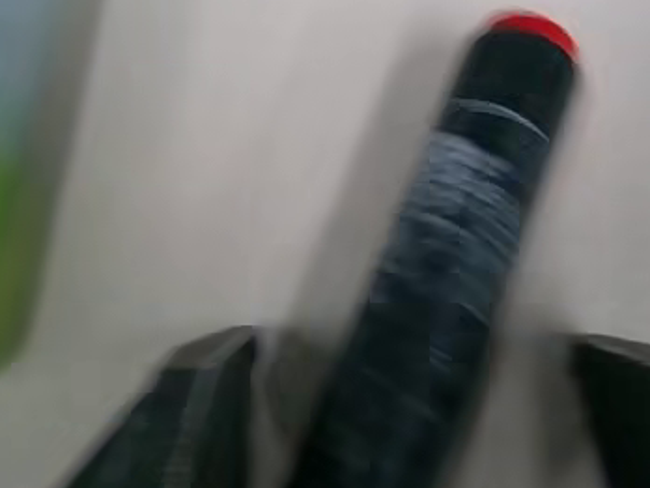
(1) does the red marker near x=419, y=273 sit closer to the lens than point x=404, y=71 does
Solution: Yes.
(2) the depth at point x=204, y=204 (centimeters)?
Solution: 12.0 centimeters.
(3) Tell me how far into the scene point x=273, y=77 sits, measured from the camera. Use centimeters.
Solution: 12.8 centimeters.
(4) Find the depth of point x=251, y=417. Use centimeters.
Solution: 9.8 centimeters.
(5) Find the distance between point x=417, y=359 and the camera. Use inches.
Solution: 3.5 inches.
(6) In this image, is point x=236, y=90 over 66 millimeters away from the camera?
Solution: Yes.
